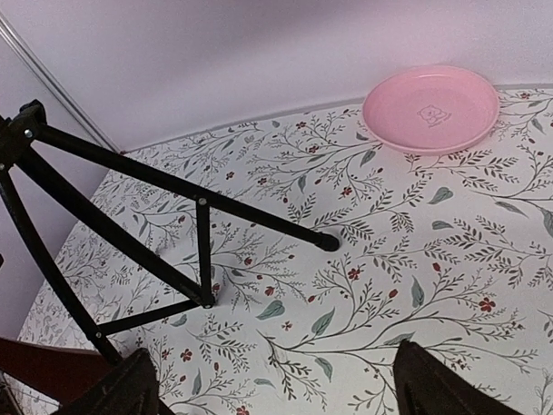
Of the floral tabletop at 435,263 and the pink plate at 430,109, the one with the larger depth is the pink plate.
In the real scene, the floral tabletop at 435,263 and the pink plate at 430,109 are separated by twenty-four centimetres, point to point.
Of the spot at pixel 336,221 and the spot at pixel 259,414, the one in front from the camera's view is the spot at pixel 259,414.
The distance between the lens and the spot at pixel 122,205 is sixty-three centimetres.
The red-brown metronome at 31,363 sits twenty-two centimetres from the camera.
